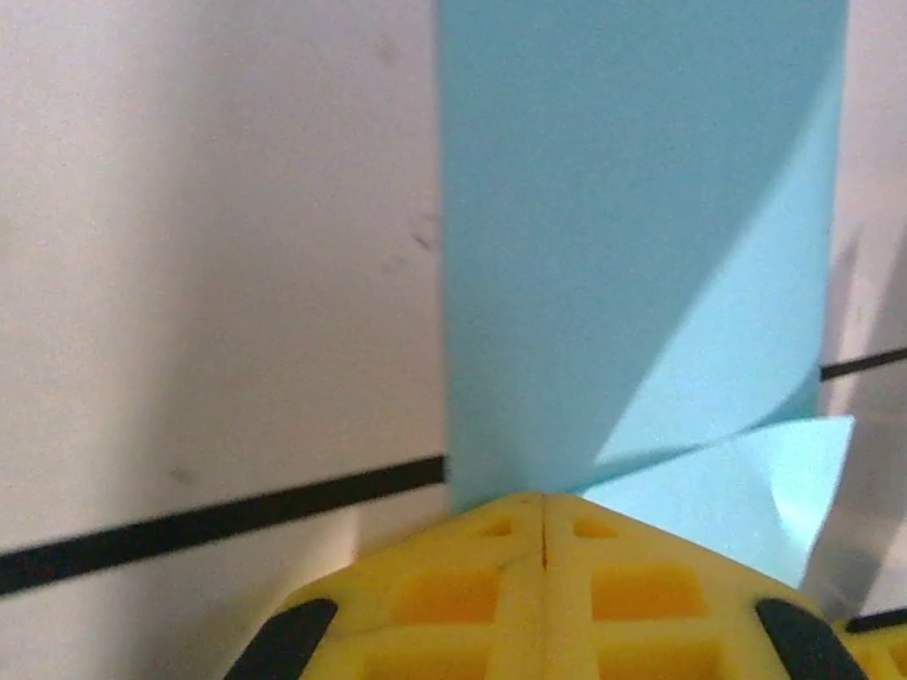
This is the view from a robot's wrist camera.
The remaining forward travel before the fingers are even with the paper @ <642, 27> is 1.7 inches.
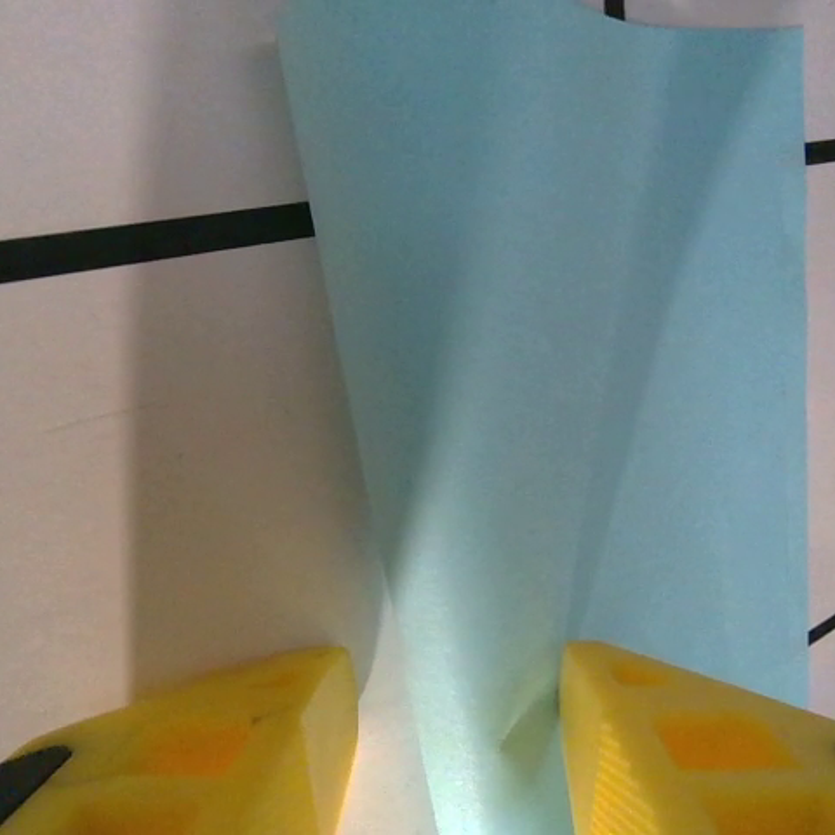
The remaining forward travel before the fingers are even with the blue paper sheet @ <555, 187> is 1.1 inches.
